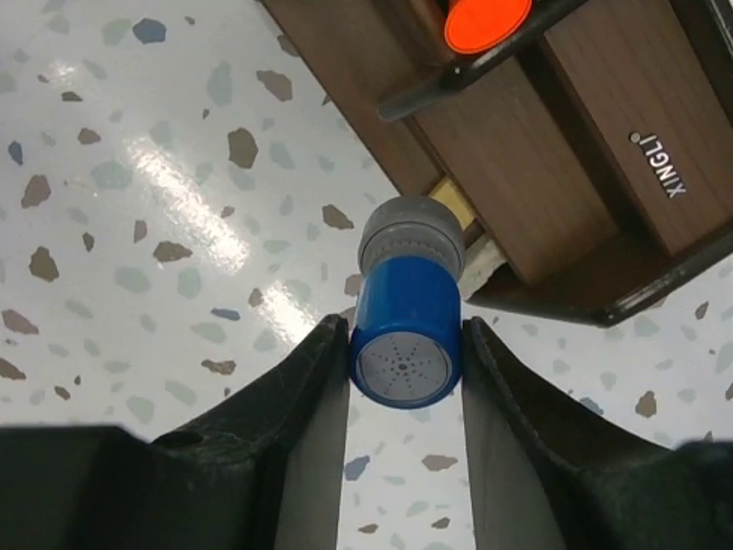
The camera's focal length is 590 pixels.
The point at <102, 66> has a depth from the camera of 302 millimetres.
As for the point at <589, 11> and the point at <388, 353>, the farther away is the point at <589, 11>.
Seen from the camera, the point at <500, 95> lies at a depth of 223 millimetres.
Of the point at <24, 398> and the point at <601, 41>, the one sitting further away is the point at <24, 398>.
The point at <457, 57> and the point at <601, 41> sit about 47 millimetres from each other.
The point at <500, 95> and the point at <589, 11> are 52 millimetres apart.
